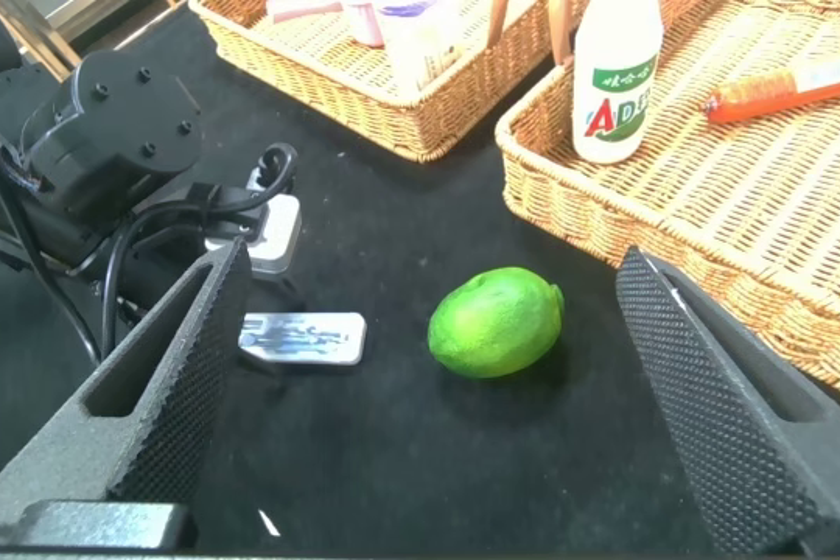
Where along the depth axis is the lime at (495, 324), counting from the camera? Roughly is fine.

29 centimetres

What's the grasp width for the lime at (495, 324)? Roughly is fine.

8 centimetres

